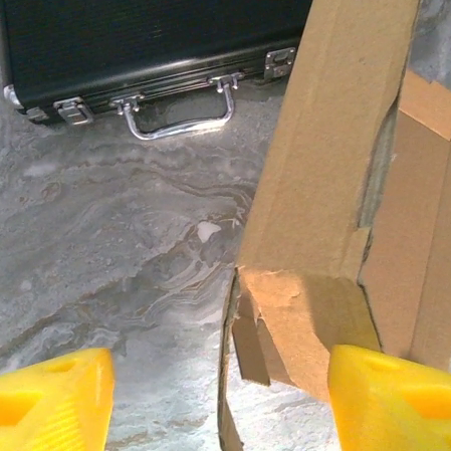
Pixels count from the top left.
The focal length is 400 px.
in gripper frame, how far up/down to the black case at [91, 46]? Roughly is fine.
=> In the gripper's own frame, the vertical correction needed to align with the black case at [91, 46] is 0.06 m up.
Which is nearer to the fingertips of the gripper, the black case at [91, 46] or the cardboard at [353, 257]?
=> The cardboard sits closer.
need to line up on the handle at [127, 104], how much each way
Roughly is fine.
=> Jog 0.09 m to the left and 0.01 m up.
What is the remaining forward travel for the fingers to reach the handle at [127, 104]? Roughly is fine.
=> Around 0.31 m to go.
